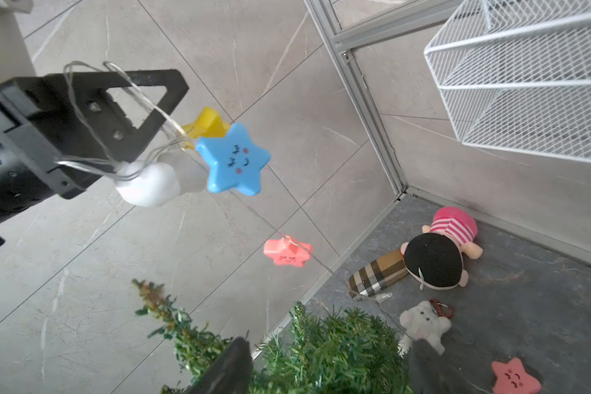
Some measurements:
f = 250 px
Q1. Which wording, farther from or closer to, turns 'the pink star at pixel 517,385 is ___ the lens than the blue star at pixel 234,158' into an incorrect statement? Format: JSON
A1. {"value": "closer to"}

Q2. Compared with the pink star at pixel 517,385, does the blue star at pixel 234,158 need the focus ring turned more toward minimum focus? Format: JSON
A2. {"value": "yes"}

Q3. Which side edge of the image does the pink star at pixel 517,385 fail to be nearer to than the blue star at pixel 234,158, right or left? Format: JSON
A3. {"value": "left"}

